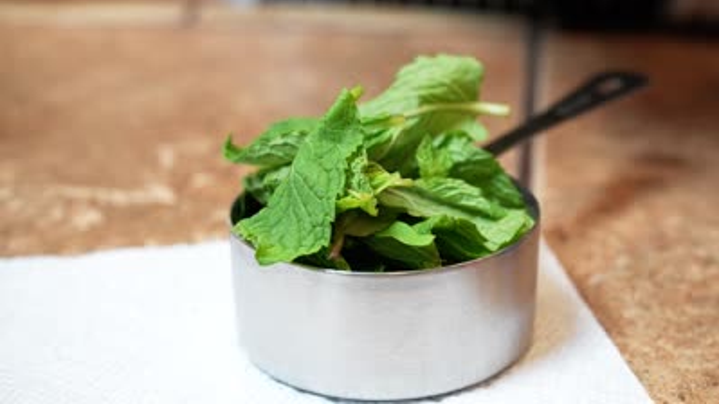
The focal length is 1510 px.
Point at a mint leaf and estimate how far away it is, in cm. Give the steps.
Pixel: (307, 190)
Edges: (265, 264), (359, 91)
Apparent size = √((359 − 265)² + (264 − 91)²) = 197 px
Real size ≈ 4.9 cm
Distance from the camera = focal length × real size ÷ apparent size = 1510 × 4.9 ÷ 197 = 37.6 cm
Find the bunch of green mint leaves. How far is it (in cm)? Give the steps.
Pixel: (382, 177)
Edges: (235, 224), (494, 159)
Apparent size = √((494 − 235)² + (224 − 159)²) = 267 px
Real size ≈ 7.0 cm
Distance from the camera = focal length × real size ÷ apparent size = 1510 × 7.0 ÷ 267 = 39.6 cm
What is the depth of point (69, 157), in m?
0.571
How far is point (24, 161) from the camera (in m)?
0.564
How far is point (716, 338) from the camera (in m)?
0.434
